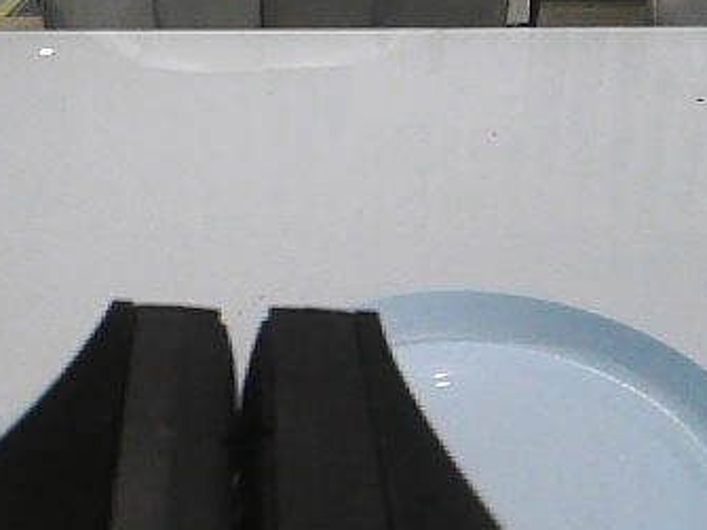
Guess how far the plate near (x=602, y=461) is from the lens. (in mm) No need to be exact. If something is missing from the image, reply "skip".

409

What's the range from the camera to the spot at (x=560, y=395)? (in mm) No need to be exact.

444

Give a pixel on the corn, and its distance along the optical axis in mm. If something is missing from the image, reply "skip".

skip

